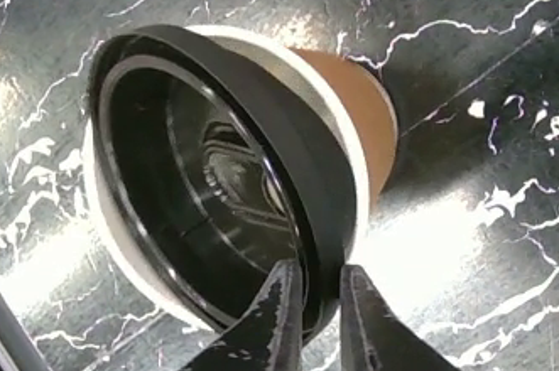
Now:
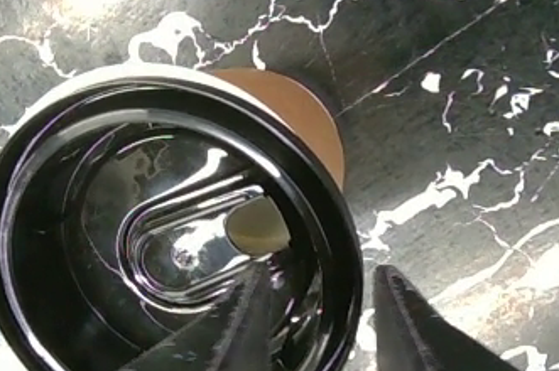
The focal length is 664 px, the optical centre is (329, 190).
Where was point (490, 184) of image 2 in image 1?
[535, 203]
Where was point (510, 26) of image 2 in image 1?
[546, 55]
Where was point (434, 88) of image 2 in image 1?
[480, 114]
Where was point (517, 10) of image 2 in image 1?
[551, 41]
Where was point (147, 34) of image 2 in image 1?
hidden
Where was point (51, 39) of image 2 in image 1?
hidden
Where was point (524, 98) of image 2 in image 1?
out of view
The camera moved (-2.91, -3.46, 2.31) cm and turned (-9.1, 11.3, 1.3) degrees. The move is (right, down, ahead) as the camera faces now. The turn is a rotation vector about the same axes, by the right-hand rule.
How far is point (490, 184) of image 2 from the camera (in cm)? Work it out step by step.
In image 1: (535, 203)
Lens distortion: small
With the camera's turn undone = (535, 203) rotated by (9.1, -11.3, -1.3) degrees = (398, 95)
Disparity in x = 398 - 490 = -92 px
Pixels from centre = 398 - 329 = 69 px
Depth = (focal length * move right - pixels from centre * move ahead) / disparity = (664 * (-2.91) - 69 * 2.31) / (-92) = (-1932.24 - 159.39) / (-92) = -2091.63 / (-92) = 22.7 cm
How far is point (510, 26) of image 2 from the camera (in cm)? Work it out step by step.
In image 1: (546, 55)
Lens distortion: small
With the camera's turn undone = (546, 55) rotated by (9.1, -11.3, -1.3) degrees = (410, -55)
Disparity in x = 410 - 510 = -100 px
Pixels from centre = 410 - 329 = 81 px
Depth = (focal length * move right - pixels from centre * move ahead) / disparity = (664 * (-2.91) - 81 * 2.31) / (-100) = (-1932.24 - 187.11) / (-100) = -2119.35 / (-100) = 21.2 cm
